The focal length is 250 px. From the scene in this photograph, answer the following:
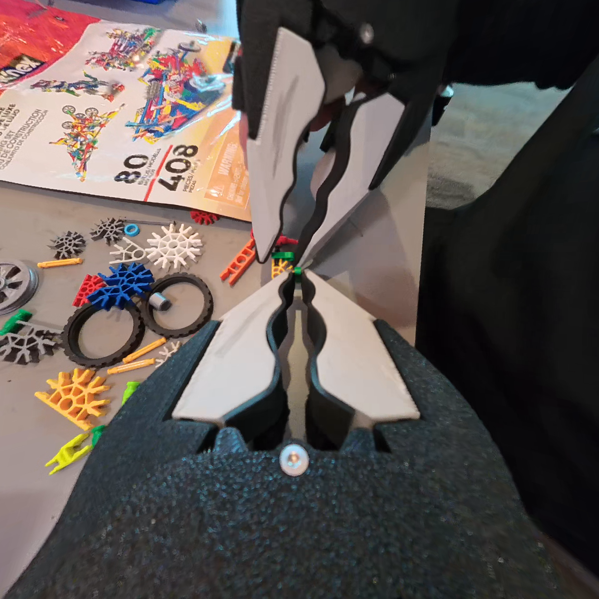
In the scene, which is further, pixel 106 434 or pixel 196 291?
pixel 196 291

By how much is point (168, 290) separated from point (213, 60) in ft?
0.84

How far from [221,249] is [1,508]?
176 mm

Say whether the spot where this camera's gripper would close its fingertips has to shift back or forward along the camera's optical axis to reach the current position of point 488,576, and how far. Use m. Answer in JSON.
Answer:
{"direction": "back", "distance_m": 0.114}

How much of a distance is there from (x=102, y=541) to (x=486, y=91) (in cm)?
235.1

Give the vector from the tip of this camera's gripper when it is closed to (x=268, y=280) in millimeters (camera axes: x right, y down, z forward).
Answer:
(-22, 2, 28)

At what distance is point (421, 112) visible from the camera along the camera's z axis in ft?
0.42

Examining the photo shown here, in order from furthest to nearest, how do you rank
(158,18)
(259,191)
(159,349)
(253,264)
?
(158,18)
(253,264)
(159,349)
(259,191)

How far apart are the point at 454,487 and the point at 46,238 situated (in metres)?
0.26

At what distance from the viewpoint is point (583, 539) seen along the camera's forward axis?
0.17 m

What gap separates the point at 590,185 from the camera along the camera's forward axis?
5.65 inches

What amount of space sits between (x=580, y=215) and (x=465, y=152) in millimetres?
1583

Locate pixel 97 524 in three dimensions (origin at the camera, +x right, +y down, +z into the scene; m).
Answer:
(-0.034, 0.038, 0.043)

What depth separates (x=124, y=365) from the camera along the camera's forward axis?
14.9 cm

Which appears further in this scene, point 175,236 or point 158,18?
point 158,18

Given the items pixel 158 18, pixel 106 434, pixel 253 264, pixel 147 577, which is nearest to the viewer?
pixel 147 577

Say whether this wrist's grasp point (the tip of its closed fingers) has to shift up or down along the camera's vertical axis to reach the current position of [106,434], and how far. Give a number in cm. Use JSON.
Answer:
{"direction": "down", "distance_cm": 4.8}

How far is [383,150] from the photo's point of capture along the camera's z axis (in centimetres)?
13.2

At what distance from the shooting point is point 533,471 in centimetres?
16.6

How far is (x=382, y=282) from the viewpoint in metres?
0.19

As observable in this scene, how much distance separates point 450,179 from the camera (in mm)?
1260

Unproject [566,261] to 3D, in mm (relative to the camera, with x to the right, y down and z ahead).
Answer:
(152, -21, 143)

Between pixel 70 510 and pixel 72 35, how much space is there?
439mm

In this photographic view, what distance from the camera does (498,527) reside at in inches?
1.77

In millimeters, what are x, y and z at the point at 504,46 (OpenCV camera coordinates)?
(173, -214, 212)

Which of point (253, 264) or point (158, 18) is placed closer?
point (253, 264)

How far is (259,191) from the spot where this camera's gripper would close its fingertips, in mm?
51
